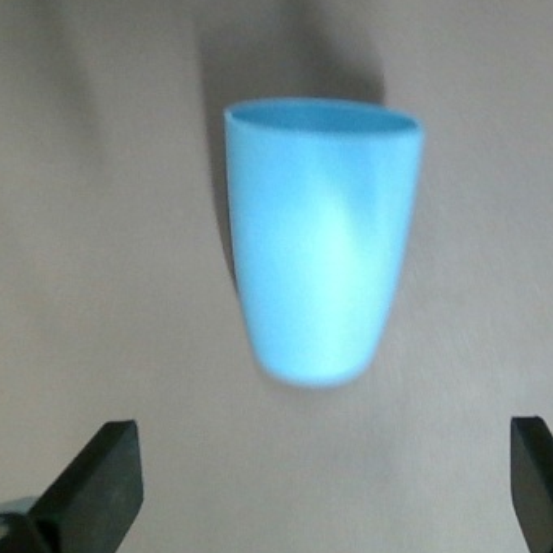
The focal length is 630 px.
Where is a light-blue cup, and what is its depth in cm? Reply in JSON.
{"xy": [322, 171], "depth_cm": 22.1}
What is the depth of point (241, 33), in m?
0.27
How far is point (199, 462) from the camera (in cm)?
31.6
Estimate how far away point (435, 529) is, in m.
0.34
